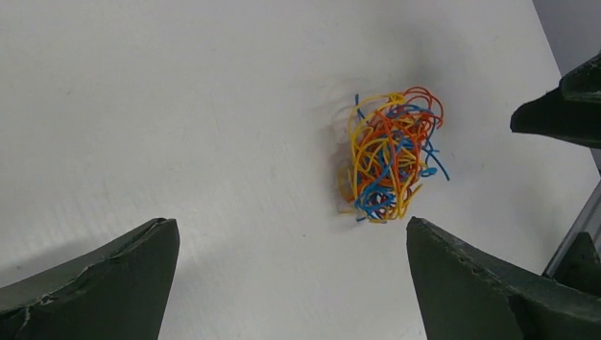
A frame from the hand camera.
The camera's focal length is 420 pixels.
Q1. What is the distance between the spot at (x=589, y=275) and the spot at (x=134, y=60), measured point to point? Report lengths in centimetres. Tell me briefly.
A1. Close to 50.9 cm.

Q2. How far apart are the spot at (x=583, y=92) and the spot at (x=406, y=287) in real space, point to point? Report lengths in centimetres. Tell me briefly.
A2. Best guess: 17.2 cm.

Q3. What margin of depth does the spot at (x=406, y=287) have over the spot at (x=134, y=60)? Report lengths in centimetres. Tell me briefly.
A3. Close to 9.3 cm.

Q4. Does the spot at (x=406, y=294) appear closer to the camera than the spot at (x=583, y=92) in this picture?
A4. No

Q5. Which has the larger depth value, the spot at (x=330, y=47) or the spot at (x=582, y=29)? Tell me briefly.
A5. Probably the spot at (x=582, y=29).

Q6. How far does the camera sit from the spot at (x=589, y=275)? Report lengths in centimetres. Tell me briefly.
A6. Looks like 46.3 cm.

